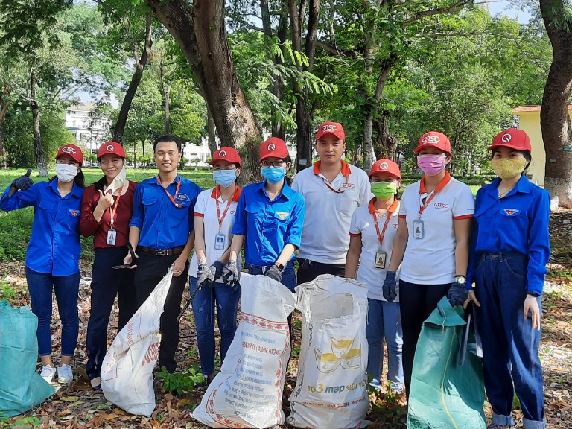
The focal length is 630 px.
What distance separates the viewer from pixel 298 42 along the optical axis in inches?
463

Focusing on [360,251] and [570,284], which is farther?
[570,284]

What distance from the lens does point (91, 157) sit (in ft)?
190

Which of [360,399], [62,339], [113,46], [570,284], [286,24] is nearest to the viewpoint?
[360,399]

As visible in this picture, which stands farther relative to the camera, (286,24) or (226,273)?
(286,24)

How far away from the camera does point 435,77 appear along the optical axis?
28437 mm

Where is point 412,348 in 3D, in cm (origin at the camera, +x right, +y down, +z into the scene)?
(75, 80, 388)

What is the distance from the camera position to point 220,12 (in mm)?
7155

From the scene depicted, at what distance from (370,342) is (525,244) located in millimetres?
1263

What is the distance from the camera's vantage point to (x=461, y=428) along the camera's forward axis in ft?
11.3

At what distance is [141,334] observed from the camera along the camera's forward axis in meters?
3.81

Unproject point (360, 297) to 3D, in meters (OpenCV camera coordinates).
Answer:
(0.42, 0.47, 3.66)

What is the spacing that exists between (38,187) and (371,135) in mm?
12343

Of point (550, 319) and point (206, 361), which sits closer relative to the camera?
point (206, 361)

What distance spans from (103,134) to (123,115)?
5411 centimetres

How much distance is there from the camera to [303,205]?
162 inches

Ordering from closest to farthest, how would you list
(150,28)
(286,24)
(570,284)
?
(570,284)
(286,24)
(150,28)

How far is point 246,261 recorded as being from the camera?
4.14 m

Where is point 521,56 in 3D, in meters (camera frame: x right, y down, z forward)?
(6.96, -4.67, 19.43)

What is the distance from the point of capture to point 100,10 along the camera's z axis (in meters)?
14.2

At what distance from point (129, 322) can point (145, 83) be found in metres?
38.5

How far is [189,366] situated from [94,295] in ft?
3.26

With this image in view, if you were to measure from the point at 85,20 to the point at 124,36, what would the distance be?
15.5m
